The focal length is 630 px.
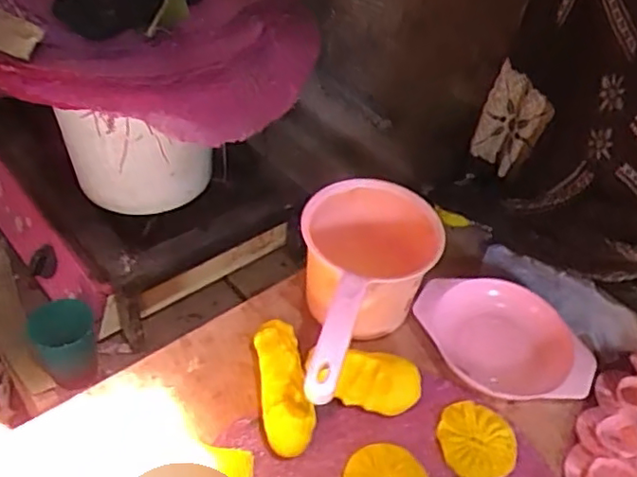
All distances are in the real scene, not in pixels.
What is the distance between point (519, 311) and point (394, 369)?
179 millimetres

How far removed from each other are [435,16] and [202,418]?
72.2 centimetres

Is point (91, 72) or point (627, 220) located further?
point (627, 220)

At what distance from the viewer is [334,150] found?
1.171m

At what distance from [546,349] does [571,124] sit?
269 millimetres

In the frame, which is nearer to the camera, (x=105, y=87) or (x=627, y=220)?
(x=105, y=87)

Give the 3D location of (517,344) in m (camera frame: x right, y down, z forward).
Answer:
(0.219, 0.118, 0.700)

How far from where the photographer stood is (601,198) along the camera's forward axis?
2.426 ft

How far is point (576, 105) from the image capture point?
74.1 centimetres

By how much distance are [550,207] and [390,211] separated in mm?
250

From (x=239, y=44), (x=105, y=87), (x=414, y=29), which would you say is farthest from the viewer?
(x=414, y=29)

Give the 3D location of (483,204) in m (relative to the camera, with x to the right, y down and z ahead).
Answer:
(0.226, -0.046, 0.864)

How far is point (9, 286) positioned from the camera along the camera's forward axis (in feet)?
3.196

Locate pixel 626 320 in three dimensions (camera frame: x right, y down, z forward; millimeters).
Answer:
(356, 95, 734)

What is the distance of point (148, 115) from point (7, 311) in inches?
20.35

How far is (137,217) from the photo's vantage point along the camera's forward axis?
35.42 inches

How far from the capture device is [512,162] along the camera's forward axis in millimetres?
838

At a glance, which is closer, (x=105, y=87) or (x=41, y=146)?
(x=105, y=87)

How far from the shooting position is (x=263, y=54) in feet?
2.334

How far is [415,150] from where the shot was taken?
3.697 feet

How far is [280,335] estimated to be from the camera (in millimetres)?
631

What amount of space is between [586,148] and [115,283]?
23.59 inches

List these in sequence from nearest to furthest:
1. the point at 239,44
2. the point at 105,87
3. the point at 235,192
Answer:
the point at 105,87 → the point at 239,44 → the point at 235,192
